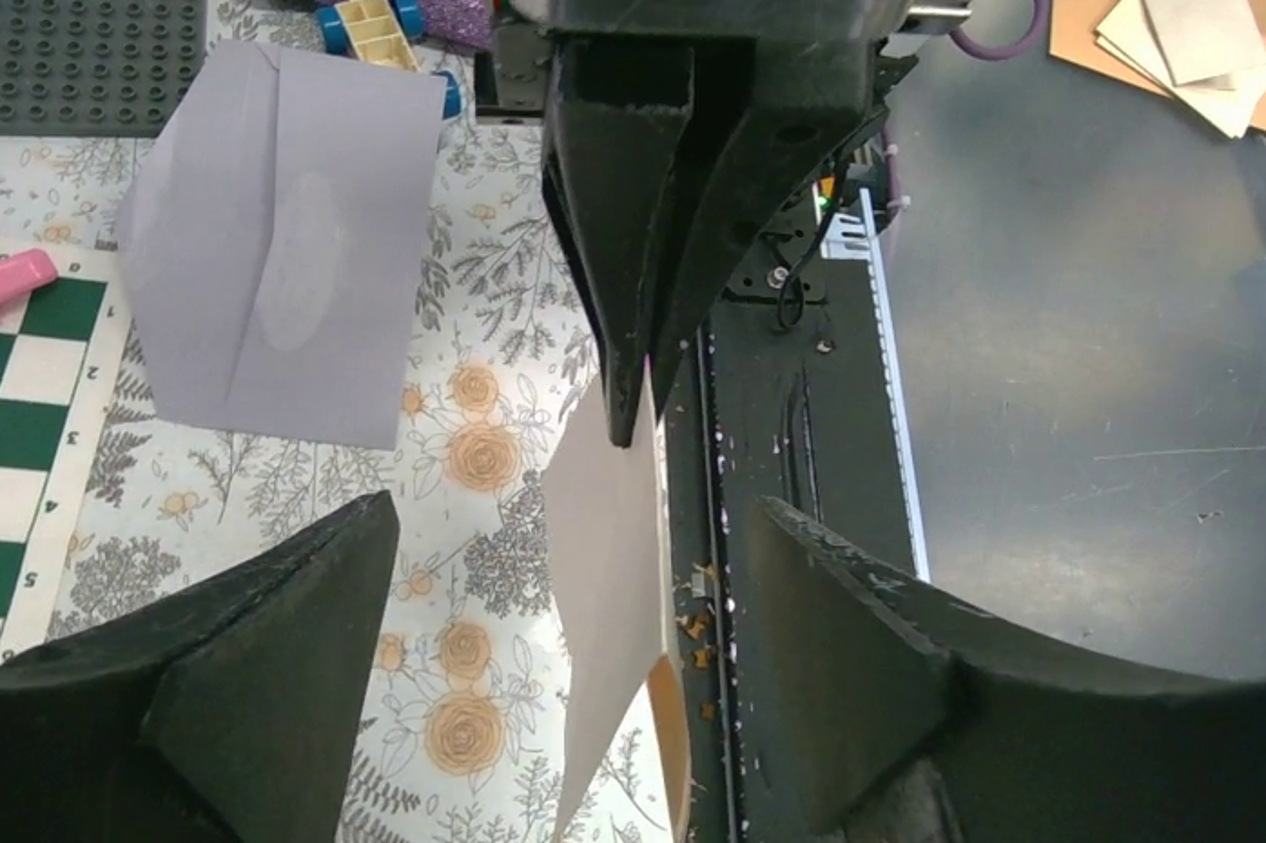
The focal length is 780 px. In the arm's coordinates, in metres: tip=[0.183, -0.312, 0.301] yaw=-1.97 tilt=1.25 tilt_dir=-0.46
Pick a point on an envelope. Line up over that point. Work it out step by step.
Envelope: at (274, 213)
Where the gripper would land: (481, 645)
Error right in the picture ≈ -0.127 m
Error up in the picture ≈ 0.227 m
Picture right, in the arm's axes = (cos(yaw), sin(yaw)) = (cos(-1.97), sin(-1.97)) = (-0.389, -0.921)
Picture up, in the arm's axes = (-sin(yaw), cos(yaw)) = (0.921, -0.389)
Move = error right × picture right + error up × picture up = -0.127 × (-0.389, -0.921) + 0.227 × (0.921, -0.389) = (0.258, 0.029) m
Target = tip + move = (0.183, -0.312) + (0.258, 0.029) = (0.441, -0.283) m
Distance to move = √(0.258² + 0.029²) = 0.260 m
Lined up before moving (within 0.02 m)? 0.260 ≥ 0.02, so no
